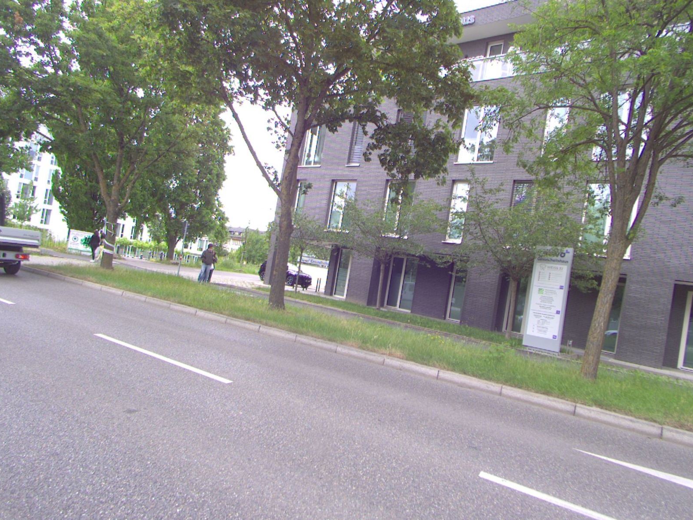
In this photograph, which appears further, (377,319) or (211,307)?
(377,319)

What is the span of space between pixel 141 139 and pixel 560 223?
1599 centimetres

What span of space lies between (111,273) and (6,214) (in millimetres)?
3384

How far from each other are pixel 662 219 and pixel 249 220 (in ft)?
112

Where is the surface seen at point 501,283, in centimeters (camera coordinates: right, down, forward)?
(651, 96, 1780)

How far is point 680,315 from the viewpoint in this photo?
14.9 m

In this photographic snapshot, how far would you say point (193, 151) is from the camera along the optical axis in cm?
1603

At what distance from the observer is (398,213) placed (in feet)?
61.1

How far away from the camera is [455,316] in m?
23.3

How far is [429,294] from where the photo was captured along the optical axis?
20.7 metres

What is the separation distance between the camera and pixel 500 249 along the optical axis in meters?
13.4

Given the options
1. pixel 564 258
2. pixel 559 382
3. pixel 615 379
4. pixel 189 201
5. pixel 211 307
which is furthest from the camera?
pixel 189 201

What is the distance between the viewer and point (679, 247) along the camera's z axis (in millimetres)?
14040

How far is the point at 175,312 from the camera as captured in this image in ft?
34.0

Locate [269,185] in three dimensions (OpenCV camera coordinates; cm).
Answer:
(-205, -188, 1138)

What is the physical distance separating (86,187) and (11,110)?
13.6 meters

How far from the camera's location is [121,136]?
16510 mm

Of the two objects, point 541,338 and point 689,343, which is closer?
point 541,338

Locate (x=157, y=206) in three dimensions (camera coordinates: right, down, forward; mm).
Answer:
(-14862, -4005, 33895)

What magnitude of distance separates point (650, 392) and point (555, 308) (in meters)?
5.67

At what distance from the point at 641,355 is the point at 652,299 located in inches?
72.7

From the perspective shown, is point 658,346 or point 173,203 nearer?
point 658,346

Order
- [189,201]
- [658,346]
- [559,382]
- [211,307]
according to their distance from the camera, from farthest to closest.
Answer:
[189,201]
[658,346]
[211,307]
[559,382]
